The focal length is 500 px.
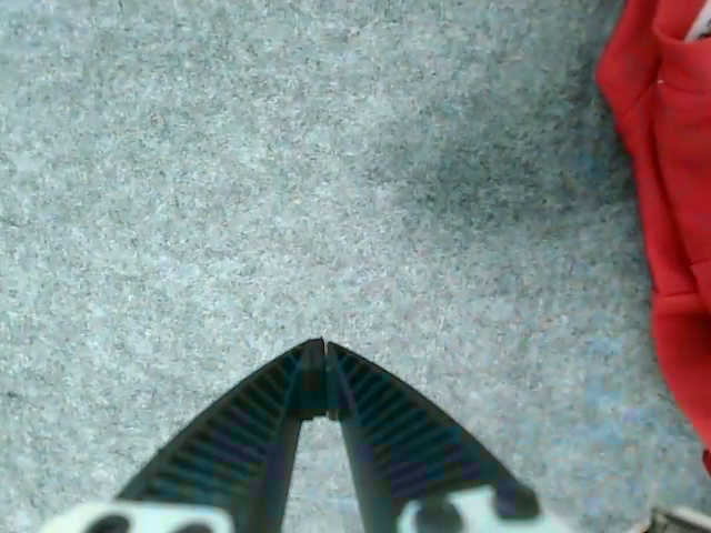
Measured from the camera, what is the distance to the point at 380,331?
19.2 cm

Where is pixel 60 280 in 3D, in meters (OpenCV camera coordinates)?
(-0.124, 0.005, 0.213)

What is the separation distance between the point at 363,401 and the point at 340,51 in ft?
0.398

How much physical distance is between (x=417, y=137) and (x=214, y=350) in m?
0.117

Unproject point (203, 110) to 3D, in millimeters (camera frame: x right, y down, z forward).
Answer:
(-55, -58, 185)

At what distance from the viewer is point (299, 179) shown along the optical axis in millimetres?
184

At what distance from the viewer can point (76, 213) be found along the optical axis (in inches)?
8.07

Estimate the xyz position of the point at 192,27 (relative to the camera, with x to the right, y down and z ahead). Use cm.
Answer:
(-5.7, -8.5, 17.9)

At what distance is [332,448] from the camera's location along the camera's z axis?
0.683 ft

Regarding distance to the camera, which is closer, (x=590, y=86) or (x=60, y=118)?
(x=590, y=86)

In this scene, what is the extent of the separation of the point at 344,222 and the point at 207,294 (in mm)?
65

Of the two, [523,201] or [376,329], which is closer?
[523,201]

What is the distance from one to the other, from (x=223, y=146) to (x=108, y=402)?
127 millimetres

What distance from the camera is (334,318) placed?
0.638 ft

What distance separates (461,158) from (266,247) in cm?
8.0

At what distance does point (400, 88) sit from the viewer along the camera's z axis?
0.561 feet

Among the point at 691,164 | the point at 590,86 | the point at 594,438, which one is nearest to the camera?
the point at 691,164

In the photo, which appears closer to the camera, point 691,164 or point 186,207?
point 691,164

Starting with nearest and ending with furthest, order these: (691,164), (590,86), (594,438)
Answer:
1. (691,164)
2. (590,86)
3. (594,438)

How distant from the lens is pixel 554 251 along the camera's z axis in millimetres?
174

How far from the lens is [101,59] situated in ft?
0.616

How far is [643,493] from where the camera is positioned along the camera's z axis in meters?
0.184

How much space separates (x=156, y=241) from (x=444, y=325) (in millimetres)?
118
